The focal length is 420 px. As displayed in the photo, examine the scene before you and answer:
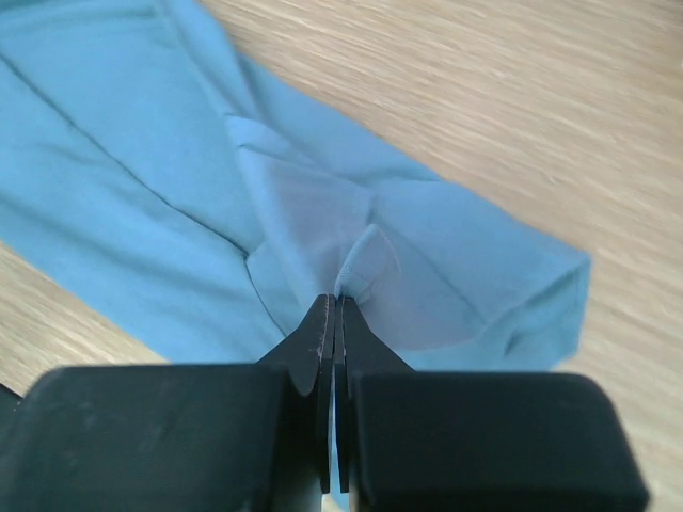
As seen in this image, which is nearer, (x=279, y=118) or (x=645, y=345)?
(x=645, y=345)

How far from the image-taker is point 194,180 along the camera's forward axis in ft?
1.228

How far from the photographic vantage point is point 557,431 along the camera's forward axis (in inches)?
1.25

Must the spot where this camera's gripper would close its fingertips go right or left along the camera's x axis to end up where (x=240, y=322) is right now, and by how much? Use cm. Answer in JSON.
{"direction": "left", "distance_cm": 8.3}

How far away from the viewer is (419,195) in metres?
0.340

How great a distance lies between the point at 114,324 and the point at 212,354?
0.317 ft

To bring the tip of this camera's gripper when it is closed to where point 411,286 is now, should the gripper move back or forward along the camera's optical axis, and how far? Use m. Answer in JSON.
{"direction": "forward", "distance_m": 0.176}

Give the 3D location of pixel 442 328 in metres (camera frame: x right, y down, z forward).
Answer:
(0.075, 0.055, 0.317)

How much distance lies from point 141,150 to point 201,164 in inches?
2.47

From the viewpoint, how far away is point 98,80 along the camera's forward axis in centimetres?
40.3

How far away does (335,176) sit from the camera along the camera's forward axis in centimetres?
34.9

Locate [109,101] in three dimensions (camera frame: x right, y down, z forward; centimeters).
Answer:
(-22.5, -14.8, 39.8)

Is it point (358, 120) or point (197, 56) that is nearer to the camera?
point (358, 120)

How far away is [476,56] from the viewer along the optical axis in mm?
354

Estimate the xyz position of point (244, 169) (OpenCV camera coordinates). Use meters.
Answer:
(-0.085, -0.075, 0.361)

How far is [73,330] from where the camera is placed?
0.372 meters

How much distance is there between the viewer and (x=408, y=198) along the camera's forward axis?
0.341 m

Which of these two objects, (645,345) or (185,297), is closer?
(645,345)

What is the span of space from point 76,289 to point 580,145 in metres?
0.451

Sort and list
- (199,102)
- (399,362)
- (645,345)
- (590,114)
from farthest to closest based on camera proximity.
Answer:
(199,102) > (590,114) > (645,345) > (399,362)

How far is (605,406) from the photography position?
1.31 inches

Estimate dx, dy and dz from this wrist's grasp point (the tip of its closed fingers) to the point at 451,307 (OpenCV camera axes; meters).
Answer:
(0.086, 0.022, 0.171)

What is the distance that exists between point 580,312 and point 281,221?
24.1 centimetres

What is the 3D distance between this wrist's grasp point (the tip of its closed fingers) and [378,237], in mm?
187

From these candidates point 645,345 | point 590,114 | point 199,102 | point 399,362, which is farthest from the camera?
point 199,102

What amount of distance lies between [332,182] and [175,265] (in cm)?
15.5

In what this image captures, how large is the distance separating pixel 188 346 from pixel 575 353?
30.9 cm
